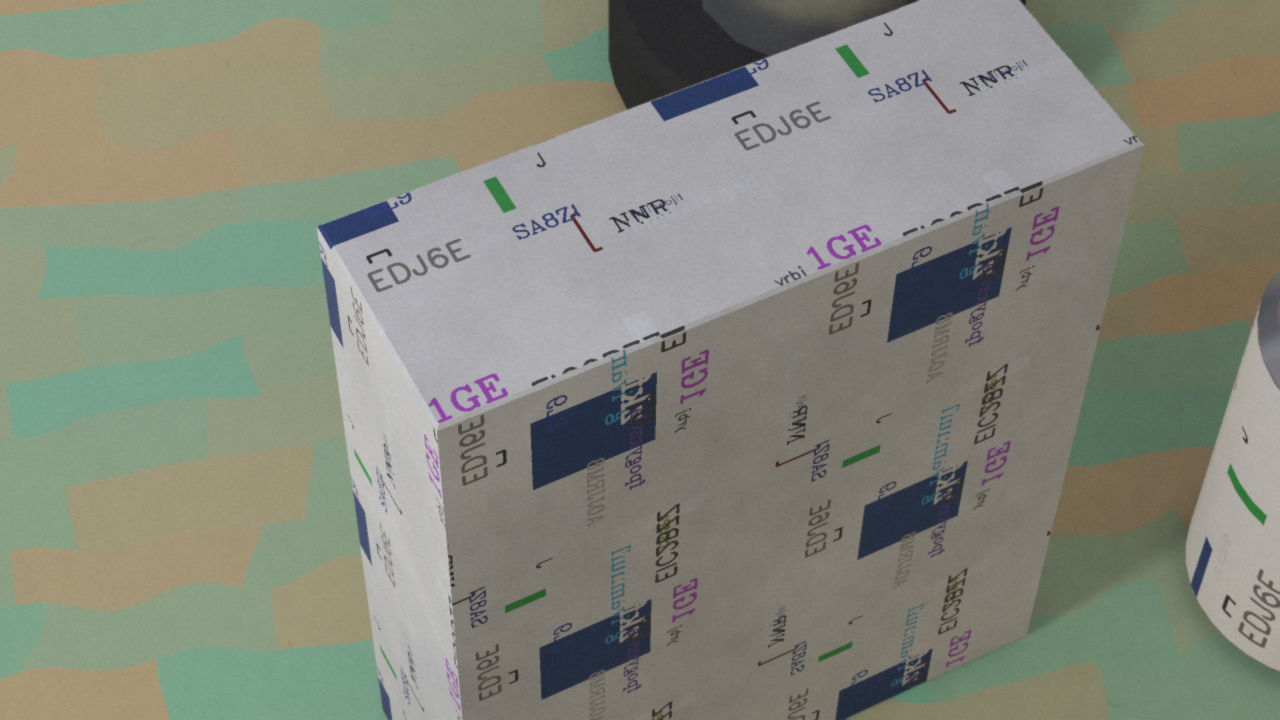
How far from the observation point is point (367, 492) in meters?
0.596

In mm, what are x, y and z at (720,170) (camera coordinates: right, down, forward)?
(17, -40, 546)

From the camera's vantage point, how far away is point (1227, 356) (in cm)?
77.0

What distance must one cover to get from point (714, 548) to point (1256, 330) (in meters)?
0.153

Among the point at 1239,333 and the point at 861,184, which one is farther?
the point at 1239,333

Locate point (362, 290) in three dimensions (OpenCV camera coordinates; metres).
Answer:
(-0.056, -0.014, 0.525)

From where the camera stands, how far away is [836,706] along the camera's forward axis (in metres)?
0.684

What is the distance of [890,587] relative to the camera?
0.648m

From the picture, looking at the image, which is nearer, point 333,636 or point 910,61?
point 910,61

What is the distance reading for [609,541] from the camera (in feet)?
1.859

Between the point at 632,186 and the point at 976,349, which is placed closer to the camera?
the point at 632,186

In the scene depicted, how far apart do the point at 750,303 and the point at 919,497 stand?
11.4 cm

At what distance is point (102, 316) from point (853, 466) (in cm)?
27.9

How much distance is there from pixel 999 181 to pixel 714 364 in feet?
0.236

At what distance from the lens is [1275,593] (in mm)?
675

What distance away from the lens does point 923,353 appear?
57.2 centimetres

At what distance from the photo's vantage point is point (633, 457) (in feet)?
1.792

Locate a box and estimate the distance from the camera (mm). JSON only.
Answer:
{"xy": [733, 382], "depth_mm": 543}
